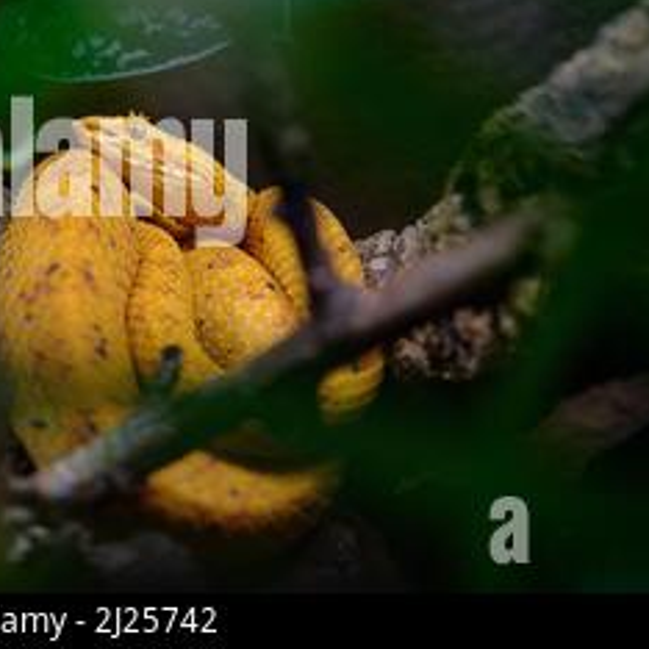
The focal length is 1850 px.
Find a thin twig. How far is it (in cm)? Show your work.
Pixel: (284, 364)
Edge pixels: (23, 497), (539, 226)
Span in pixels = √((539 − 23)² + (497 − 226)²) = 583 px
Real span ≈ 11.2 cm
Depth = focal length × real span / span in pixels = 1850 × 11.2 / 583 = 35.5 cm
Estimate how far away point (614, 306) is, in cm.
41.8
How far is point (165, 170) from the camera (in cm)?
47.8
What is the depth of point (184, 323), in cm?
44.3
